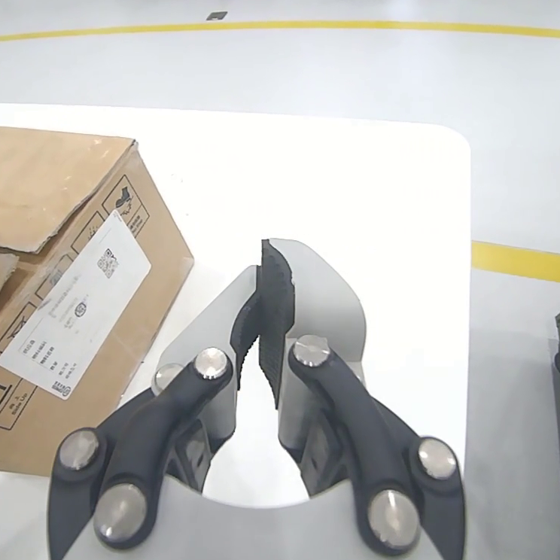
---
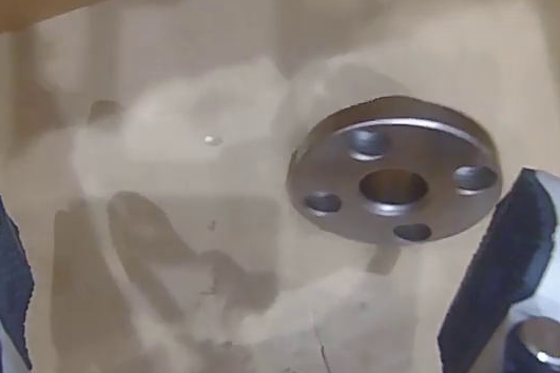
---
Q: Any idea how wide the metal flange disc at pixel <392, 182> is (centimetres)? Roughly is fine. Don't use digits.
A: Six centimetres.
